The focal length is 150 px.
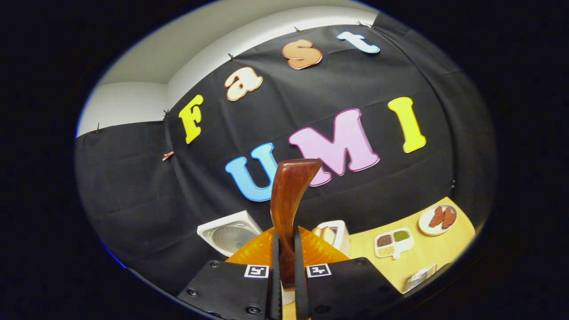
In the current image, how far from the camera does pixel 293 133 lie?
680mm

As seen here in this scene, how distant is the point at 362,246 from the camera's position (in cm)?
45.7

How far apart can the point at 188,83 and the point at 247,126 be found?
72.6cm

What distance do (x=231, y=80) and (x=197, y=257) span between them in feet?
5.028

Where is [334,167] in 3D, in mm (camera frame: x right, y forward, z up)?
(235, 650, -24)

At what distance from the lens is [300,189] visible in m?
0.098

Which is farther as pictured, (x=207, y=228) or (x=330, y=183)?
(x=330, y=183)

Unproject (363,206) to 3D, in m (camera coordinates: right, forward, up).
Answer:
(0.408, 0.629, -0.256)

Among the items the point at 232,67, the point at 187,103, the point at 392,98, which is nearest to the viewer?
the point at 392,98

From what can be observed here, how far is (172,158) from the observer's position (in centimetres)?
82.8

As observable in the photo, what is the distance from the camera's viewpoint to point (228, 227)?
1.411 feet

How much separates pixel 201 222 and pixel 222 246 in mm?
500

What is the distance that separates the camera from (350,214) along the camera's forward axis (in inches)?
25.94

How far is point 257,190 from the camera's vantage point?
0.783 metres

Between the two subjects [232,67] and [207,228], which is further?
[232,67]

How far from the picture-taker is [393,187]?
0.560m

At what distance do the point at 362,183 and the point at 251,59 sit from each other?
1055 mm

